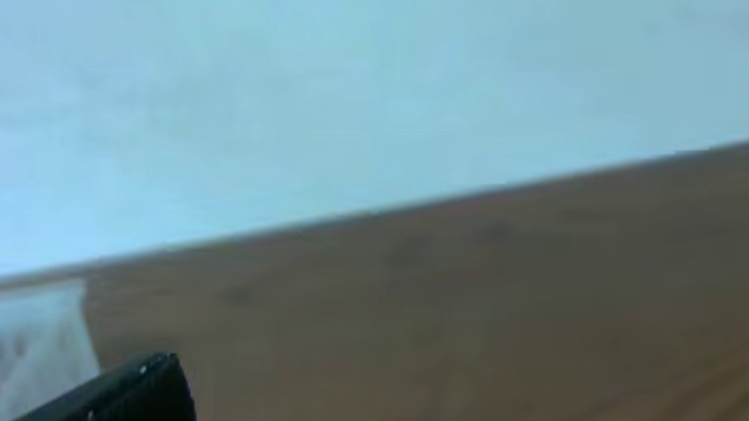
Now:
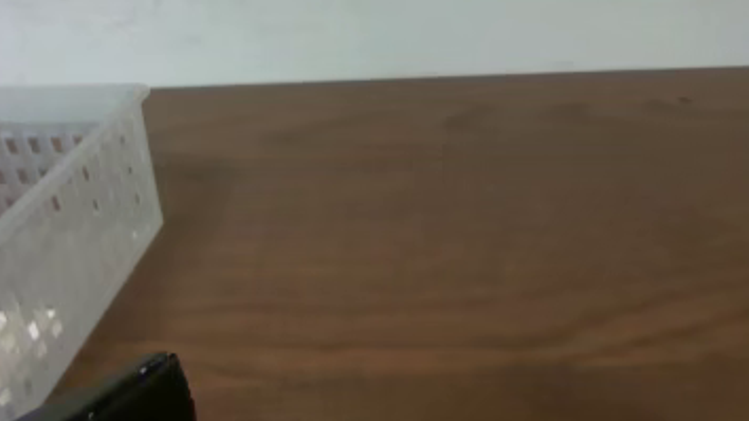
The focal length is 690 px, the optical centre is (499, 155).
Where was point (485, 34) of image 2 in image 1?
[409, 167]
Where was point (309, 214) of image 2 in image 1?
[258, 377]
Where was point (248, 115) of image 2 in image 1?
[188, 279]
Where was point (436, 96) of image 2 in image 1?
[370, 232]
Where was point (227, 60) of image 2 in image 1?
[162, 227]
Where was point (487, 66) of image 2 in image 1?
[415, 196]
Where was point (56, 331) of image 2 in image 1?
out of view
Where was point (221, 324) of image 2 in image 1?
out of view
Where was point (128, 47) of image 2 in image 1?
[61, 229]
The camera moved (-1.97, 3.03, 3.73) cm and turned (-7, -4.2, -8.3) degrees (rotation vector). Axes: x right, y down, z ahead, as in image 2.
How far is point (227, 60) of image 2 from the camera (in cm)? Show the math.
In image 1: (162, 227)
Lens distortion: small
With the camera's turn undone = (162, 227) rotated by (7, 4.2, 8.3) degrees = (222, 98)
Shift in y = 98 − 60 = 38 px
Pixels from centre = 98 − 155 = -57 px
Depth = (focal length × move down − pixels from centre × move ahead) ÷ shift = (690 × 3.03 − (-57) × 3.73) ÷ 38 = (2090.7 − (-212.61)) ÷ 38 = 2303.31 ÷ 38 = 60.6 cm
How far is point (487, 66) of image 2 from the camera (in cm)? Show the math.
In image 1: (415, 196)
Lens distortion: small
With the camera's turn undone = (415, 196) rotated by (7, 4.2, 8.3) degrees = (467, 103)
Shift in y = 103 − 66 = 37 px
Pixels from centre = 103 − 155 = -52 px
Depth = (focal length × move down − pixels from centre × move ahead) ÷ shift = (690 × 3.03 − (-52) × 3.73) ÷ 37 = (2090.7 − (-193.96)) ÷ 37 = 2284.66 ÷ 37 = 61.7 cm
